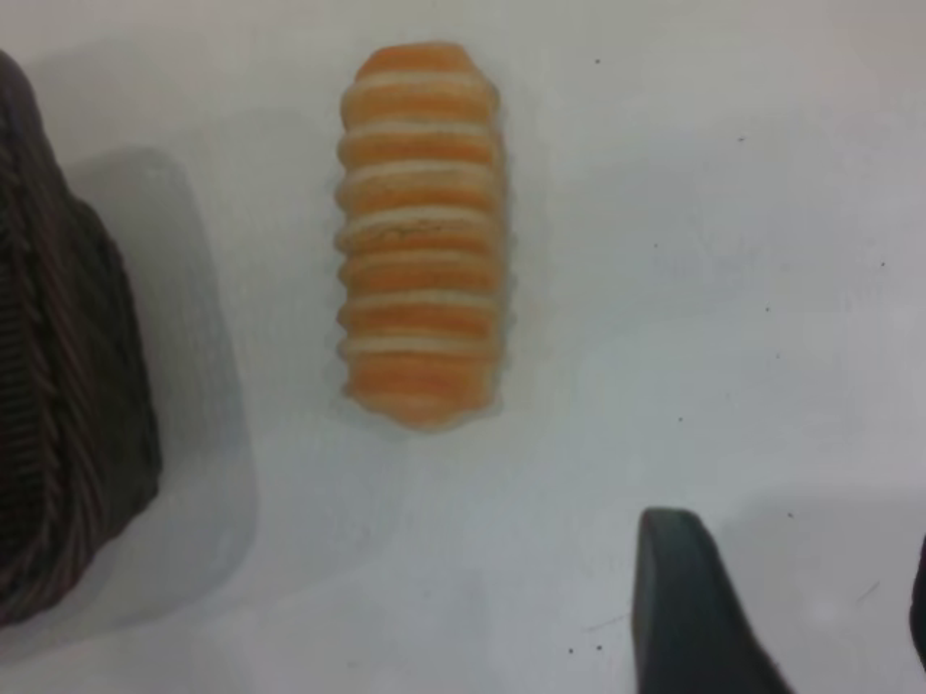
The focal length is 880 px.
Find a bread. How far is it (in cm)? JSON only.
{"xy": [420, 151], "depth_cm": 31.9}
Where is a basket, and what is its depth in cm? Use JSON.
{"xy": [78, 427], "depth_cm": 26.2}
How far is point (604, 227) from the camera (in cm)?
33.4
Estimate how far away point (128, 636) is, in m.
0.346
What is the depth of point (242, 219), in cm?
37.6
